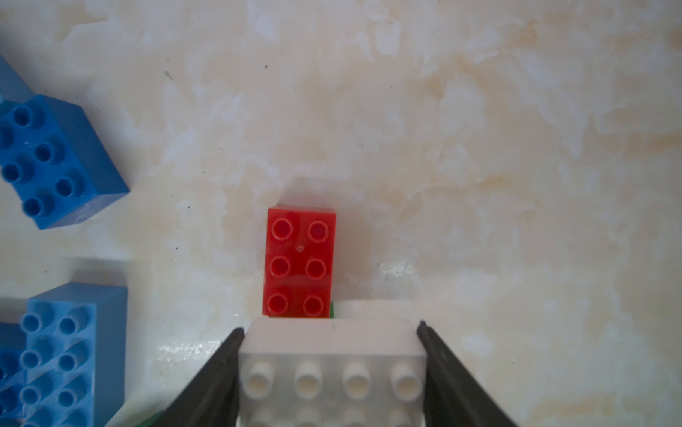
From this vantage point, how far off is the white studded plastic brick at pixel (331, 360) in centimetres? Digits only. 7.8
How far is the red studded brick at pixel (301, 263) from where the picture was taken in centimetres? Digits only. 11.9
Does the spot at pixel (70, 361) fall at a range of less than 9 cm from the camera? Nope.
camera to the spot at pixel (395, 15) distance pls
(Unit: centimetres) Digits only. 13.0
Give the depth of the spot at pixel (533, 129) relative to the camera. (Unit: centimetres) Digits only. 14.0
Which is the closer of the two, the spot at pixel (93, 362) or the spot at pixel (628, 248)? spot at pixel (93, 362)
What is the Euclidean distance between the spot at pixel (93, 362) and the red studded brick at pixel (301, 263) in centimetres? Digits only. 10.8
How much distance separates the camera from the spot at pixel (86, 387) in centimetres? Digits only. 11.8
